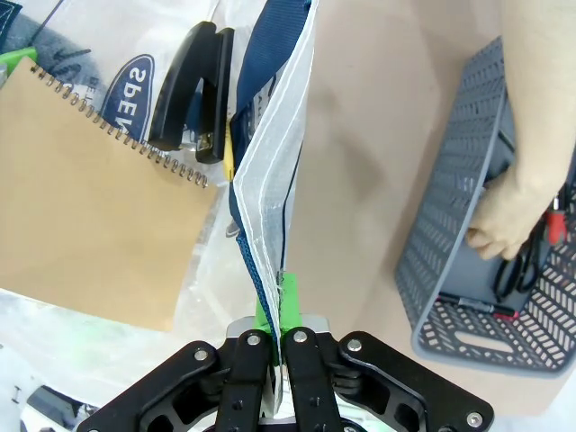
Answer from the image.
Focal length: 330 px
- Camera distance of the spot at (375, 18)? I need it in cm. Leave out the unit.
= 30.5
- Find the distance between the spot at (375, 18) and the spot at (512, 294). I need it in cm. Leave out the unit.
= 38.3
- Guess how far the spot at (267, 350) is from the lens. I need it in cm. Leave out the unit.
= 10.2
